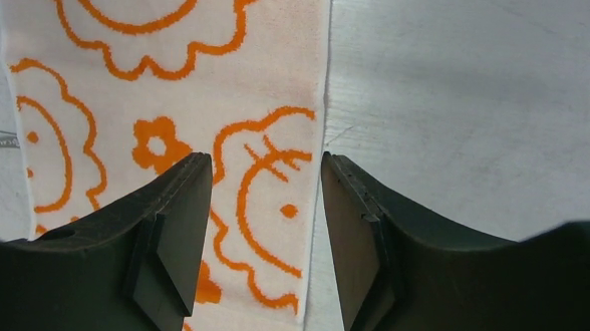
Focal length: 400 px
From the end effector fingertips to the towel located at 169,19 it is 5.5 in.
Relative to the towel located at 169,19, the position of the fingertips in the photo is lower.
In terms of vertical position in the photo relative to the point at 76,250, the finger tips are further up.
